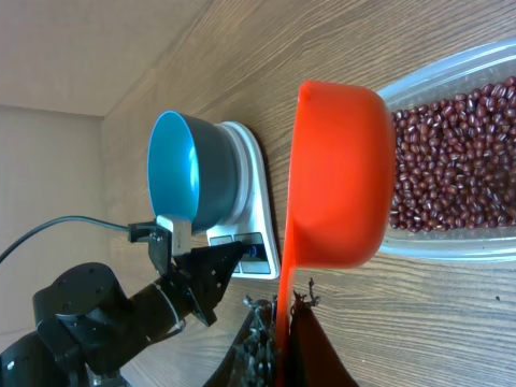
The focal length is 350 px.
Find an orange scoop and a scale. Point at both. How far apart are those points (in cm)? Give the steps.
Orange scoop: at (342, 145), depth ≈ 8.8 cm
Scale: at (244, 227), depth ≈ 46.7 cm
Difference across the image ≈ 9.5 cm
Depth difference = 46.7 - 8.8 = 37.9 cm
Total distance = √(difference across the image² + depth difference²) = √(9.5² + 37.9²) = 39.1 cm
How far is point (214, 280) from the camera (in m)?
0.425
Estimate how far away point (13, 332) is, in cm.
92.0
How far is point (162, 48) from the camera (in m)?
0.694
